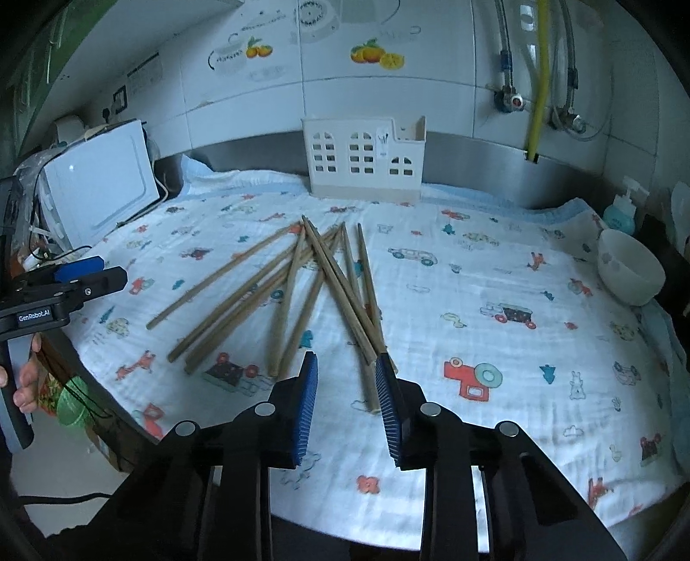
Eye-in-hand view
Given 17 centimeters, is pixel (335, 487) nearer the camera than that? Yes
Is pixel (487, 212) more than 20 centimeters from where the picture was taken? Yes
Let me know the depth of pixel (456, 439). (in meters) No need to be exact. 0.06 meters
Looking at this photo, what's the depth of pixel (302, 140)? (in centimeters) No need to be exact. 46 centimeters
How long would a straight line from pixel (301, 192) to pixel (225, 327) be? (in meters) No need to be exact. 0.33 meters
